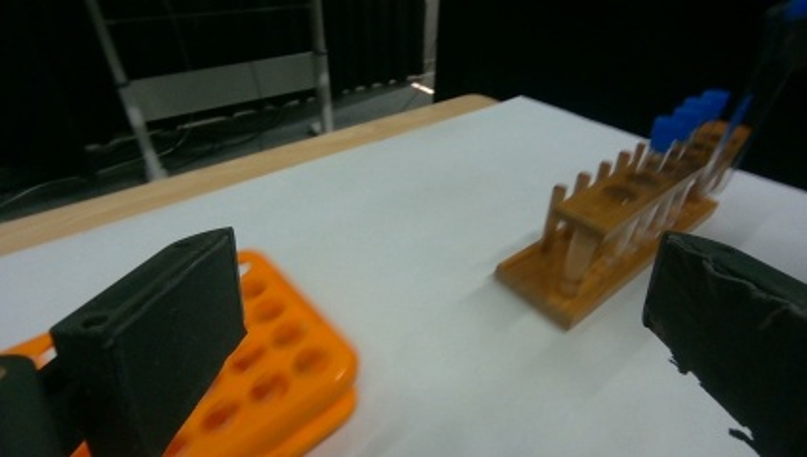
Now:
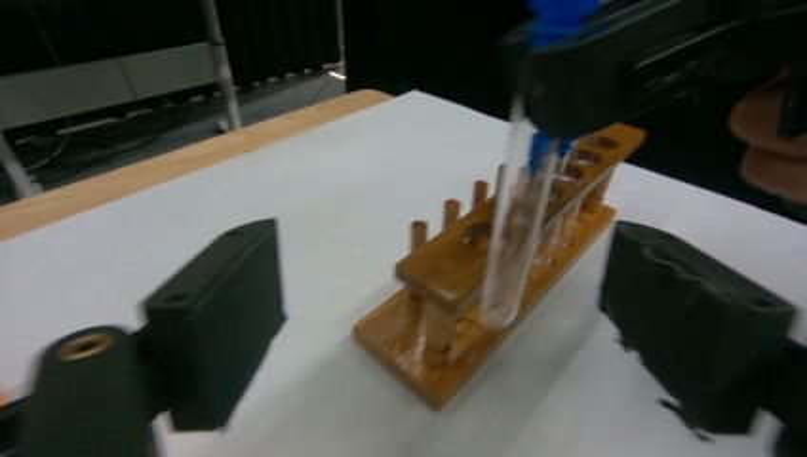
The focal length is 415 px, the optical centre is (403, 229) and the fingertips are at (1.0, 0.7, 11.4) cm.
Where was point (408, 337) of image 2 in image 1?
[543, 276]
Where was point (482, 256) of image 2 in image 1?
[619, 206]
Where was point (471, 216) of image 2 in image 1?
[603, 182]
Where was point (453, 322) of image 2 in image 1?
[592, 259]
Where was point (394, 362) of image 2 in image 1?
[531, 294]
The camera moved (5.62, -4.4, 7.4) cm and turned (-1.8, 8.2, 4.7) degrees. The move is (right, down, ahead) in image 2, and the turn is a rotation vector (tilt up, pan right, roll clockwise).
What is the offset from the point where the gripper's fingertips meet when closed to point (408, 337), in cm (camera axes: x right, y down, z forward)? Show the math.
In image 1: (543, 276)
Lens distortion: small
Corrected for the turn = (543, 276) rotated by (1.8, -8.2, -4.7) degrees = (482, 253)
Parallax in y = 253 − 337 = -84 px
Pixels from centre = 253 − 229 = 24 px
Depth = (focal length × move down − pixels from centre × move ahead) / parallax = (415 × (-4.4) − 24 × 7.4) / (-84) = (-1826 − 177.6) / (-84) = -2003.6 / (-84) = 23.9 cm
Right of the camera = (x − centre x) × depth / focal length = (408 − 403) × 23.9 / 415 = 0.3 cm
Down from the camera = (y − centre y) × depth / focal length = (337 − 229) × 23.9 / 415 = 6.2 cm
Offset = (right, down, depth) − fingertips = (0.3, 6.2, 23.9) − (1.0, 0.7, 11.4) = (-0.7, 5.5, 12.5) cm
Between the fingers? no
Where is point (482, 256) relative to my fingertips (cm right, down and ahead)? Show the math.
In image 1: (619, 206)
Lens distortion: small
Corrected for the turn = (619, 206) rotated by (1.8, -8.2, -4.7) degrees = (546, 180)
Parallax in y = 180 − 256 = -76 px
Pixels from centre = 180 − 229 = -49 px
Depth = (focal length × move down − pixels from centre × move ahead) / parallax = (415 × (-4.4) − (-49) × 7.4) / (-76) = (-1826 − (-362.6)) / (-76) = -1463.4 / (-76) = 19.3 cm
Right of the camera = (x − centre x) × depth / focal length = (482 − 403) × 19.3 / 415 = 3.7 cm
Down from the camera = (y − centre y) × depth / focal length = (256 − 229) × 19.3 / 415 = 1.3 cm
Offset = (right, down, depth) − fingertips = (3.7, 1.3, 19.3) − (1.0, 0.7, 11.4) = (2.7, 0.6, 7.9) cm
Between the fingers? no
